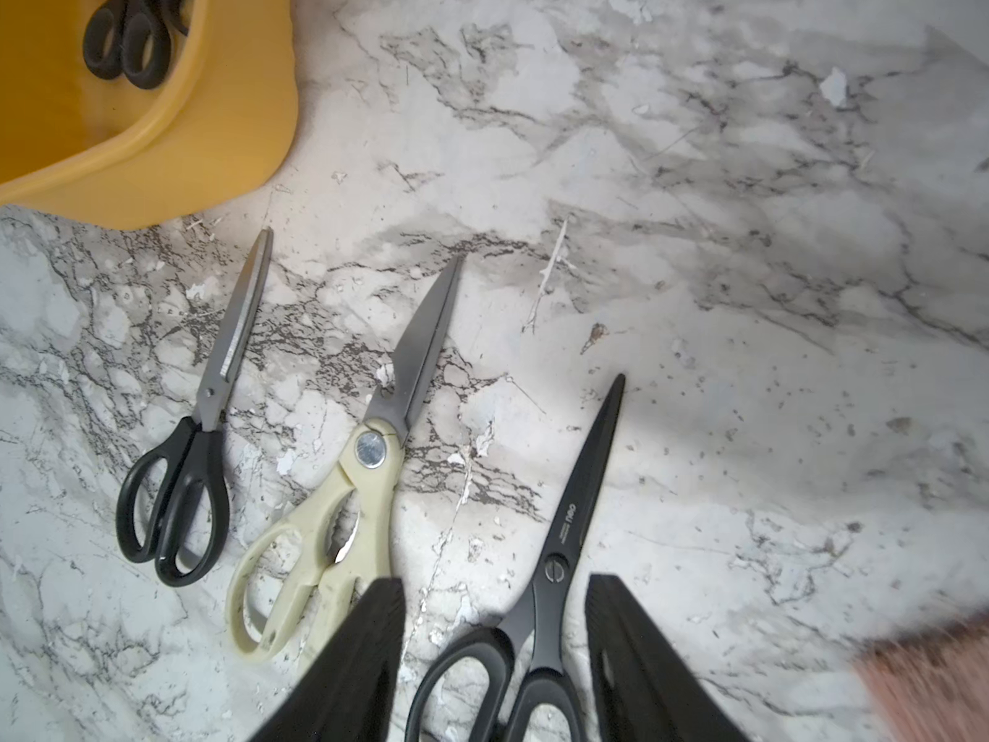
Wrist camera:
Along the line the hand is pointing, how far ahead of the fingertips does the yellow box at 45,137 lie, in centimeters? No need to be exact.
Approx. 18 centimeters.
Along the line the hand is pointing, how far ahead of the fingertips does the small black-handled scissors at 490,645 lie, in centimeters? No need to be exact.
Approx. 4 centimeters.
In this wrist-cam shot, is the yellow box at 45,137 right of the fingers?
Nope.
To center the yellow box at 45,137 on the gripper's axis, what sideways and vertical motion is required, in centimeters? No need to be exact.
Left: 23 centimeters, up: 9 centimeters.
